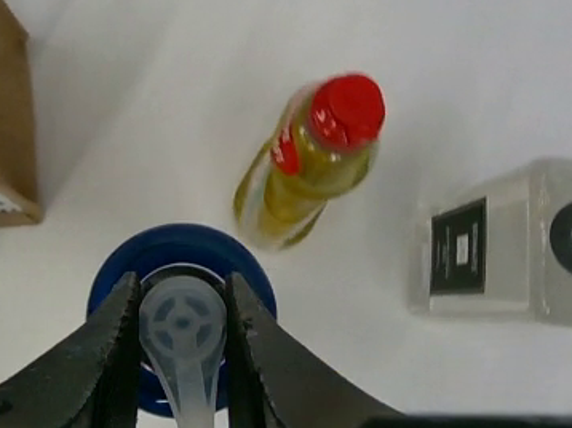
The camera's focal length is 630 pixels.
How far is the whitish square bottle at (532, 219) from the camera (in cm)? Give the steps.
Real size ≈ 7.1 cm
Edge pixels: (525, 318), (537, 160)
Size in pixels = sqrt((537 - 525)^2 + (318 - 160)^2) = 158 px
Depth = focal length * real size / size in pixels = 630 * 7.1 / 158 = 28.3 cm
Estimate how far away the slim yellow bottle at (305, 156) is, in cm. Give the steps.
Real size ≈ 4.5 cm
Edge pixels: (271, 135), (355, 188)
Size in pixels = sqrt((355 - 271)^2 + (188 - 135)^2) = 99 px
Depth = focal length * real size / size in pixels = 630 * 4.5 / 99 = 28.6 cm
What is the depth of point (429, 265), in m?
0.39
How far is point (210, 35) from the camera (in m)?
0.46
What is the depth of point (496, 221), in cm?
30.7
